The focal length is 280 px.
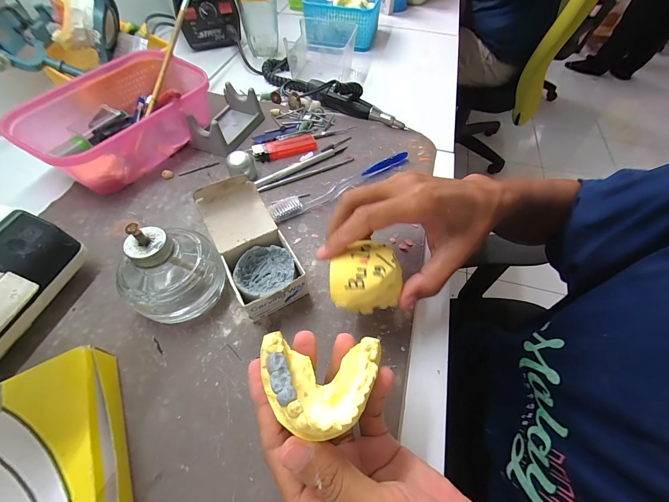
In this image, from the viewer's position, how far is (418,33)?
587 mm

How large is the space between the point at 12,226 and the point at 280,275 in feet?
0.65

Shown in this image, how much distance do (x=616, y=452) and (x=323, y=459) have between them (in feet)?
0.57

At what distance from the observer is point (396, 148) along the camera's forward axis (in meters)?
0.37

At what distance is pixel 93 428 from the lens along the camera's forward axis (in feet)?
0.55

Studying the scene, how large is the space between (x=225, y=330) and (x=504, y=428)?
10.91 inches

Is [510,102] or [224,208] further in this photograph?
[510,102]

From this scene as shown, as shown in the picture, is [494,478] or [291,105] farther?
[291,105]

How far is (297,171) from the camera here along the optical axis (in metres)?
0.34

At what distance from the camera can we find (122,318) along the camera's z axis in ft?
0.78

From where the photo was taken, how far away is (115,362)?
0.22 meters

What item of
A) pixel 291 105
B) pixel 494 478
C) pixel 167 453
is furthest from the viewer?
pixel 291 105

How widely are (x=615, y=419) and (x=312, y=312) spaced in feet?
0.69

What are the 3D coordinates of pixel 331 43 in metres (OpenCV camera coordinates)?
(-0.005, -0.377, 0.513)

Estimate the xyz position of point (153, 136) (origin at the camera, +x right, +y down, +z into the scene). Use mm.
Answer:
(-226, -143, 352)

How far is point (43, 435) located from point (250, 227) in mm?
182

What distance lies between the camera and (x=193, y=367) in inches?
8.63

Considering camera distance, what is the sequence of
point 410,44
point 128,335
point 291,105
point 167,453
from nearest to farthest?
point 167,453, point 128,335, point 291,105, point 410,44

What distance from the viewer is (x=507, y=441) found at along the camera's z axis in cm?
26.3

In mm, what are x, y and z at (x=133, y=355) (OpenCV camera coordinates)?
(-158, 82, 223)

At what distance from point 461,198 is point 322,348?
0.16m

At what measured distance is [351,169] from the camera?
34.9 cm
